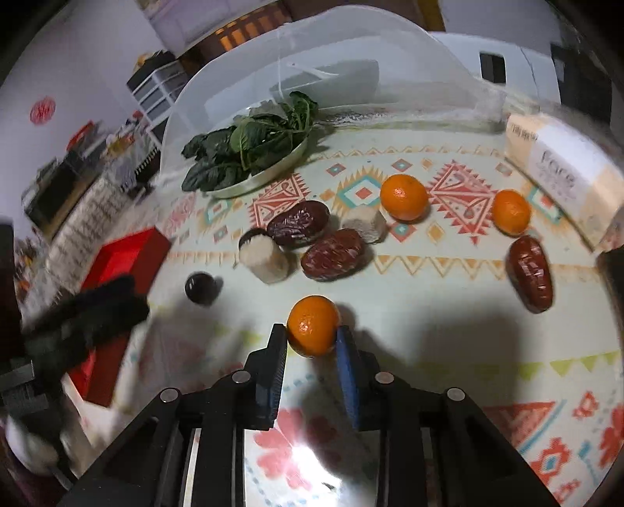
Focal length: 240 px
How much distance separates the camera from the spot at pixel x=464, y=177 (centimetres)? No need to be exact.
From where the picture was taken, the spot at pixel x=464, y=177 is about 18 cm away.

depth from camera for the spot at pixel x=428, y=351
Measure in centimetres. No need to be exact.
Measured from the camera, the spot at pixel x=428, y=351 is 12 cm away.

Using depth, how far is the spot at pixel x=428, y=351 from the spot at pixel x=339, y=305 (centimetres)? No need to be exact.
The direct distance between the spot at pixel x=428, y=351 and the spot at pixel x=339, y=305 works out to 6 cm.

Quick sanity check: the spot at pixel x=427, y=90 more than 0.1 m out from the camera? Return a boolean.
true

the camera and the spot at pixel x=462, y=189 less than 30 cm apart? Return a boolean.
true

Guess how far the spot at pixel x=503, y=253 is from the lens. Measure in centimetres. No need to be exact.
The camera is separated from the spot at pixel x=503, y=253 by 13 cm.

